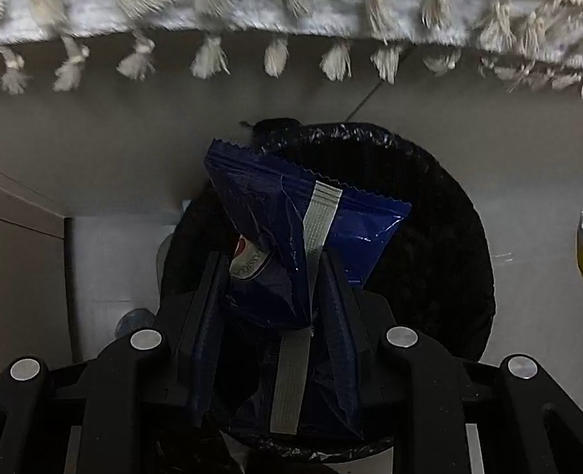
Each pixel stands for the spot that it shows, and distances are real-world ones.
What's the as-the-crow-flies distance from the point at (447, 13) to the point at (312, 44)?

About 2.5 inches, straight-line.

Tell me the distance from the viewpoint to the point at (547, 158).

22.8 inches or so.

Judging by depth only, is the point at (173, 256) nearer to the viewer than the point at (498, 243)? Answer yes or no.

Yes

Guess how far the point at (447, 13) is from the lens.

It's about 5.5 inches away.

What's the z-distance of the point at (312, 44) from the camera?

6.7 inches, roughly.

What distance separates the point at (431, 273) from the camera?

About 15.6 inches.

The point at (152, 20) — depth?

It's 5.0 inches away.

